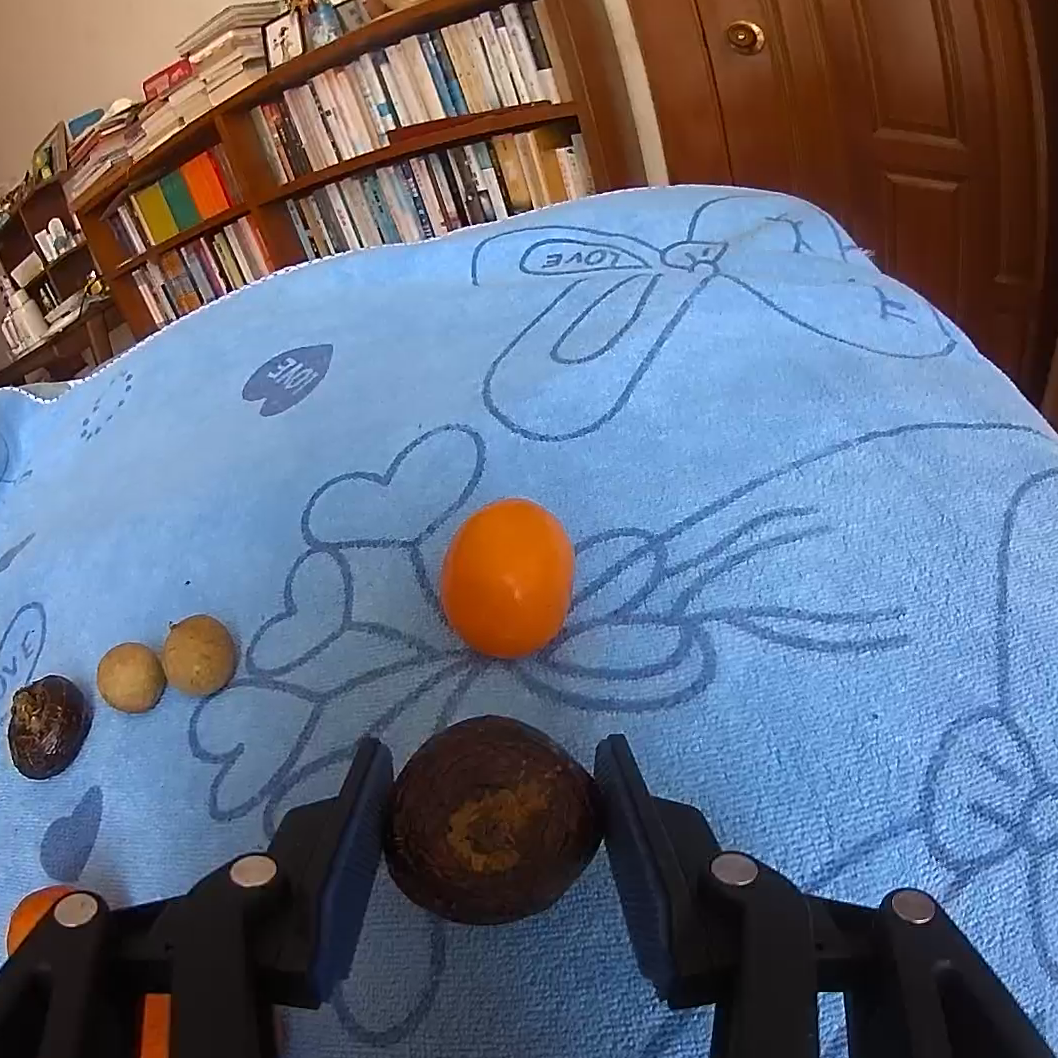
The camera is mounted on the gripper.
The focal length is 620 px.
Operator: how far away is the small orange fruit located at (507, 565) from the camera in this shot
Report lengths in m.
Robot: 0.153 m
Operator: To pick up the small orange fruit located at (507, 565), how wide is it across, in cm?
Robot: 3.4 cm
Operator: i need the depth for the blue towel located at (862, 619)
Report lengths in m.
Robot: 0.145 m
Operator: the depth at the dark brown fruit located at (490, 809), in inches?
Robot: 4.1 in
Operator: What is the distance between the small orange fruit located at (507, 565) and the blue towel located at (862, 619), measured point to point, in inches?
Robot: 3.8 in
